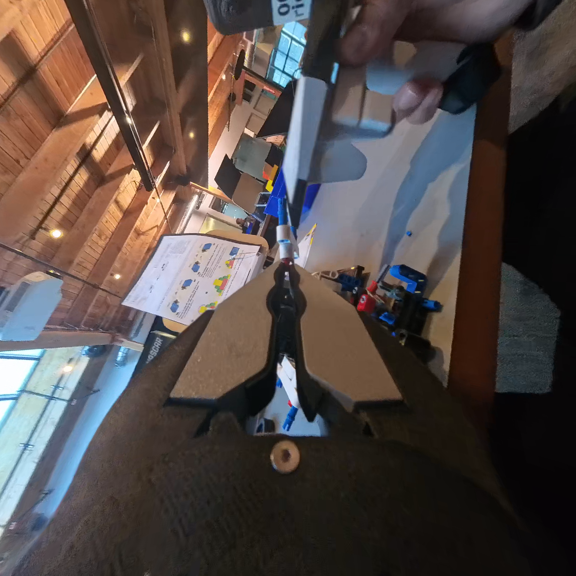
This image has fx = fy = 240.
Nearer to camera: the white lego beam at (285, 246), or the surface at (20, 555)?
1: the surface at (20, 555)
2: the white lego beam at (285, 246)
2
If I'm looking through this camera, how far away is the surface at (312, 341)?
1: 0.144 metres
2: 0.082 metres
2
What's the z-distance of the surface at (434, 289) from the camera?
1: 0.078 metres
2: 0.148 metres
2
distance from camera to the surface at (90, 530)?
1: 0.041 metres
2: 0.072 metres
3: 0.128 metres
1
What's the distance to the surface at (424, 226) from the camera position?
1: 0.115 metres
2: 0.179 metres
2
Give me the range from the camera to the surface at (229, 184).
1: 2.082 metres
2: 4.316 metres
1
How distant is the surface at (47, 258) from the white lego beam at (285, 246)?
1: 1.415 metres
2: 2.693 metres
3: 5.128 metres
3
